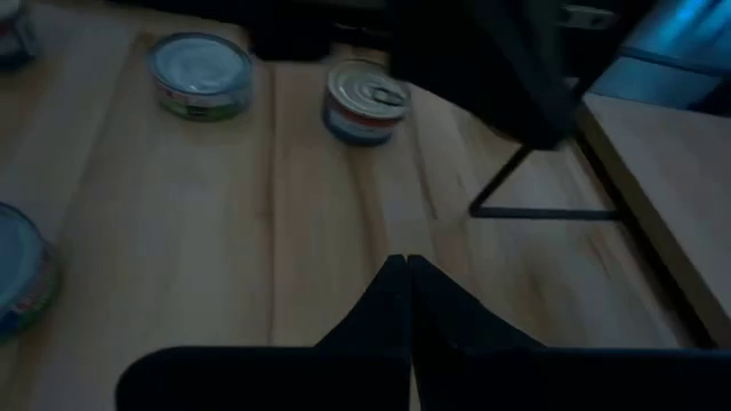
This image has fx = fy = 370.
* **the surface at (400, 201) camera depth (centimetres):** 34.2
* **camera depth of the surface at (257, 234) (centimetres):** 28.4
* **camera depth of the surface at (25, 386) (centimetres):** 19.6
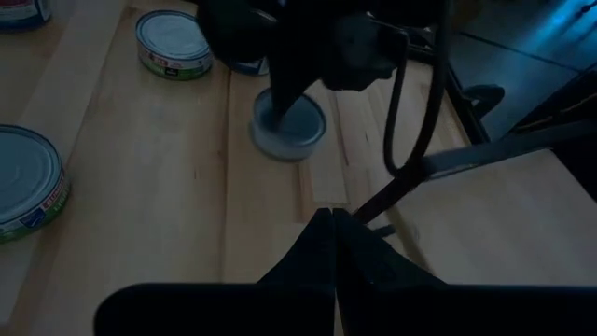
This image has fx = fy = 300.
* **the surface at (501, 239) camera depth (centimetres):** 39.4
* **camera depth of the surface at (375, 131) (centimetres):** 42.4
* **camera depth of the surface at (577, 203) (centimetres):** 49.2
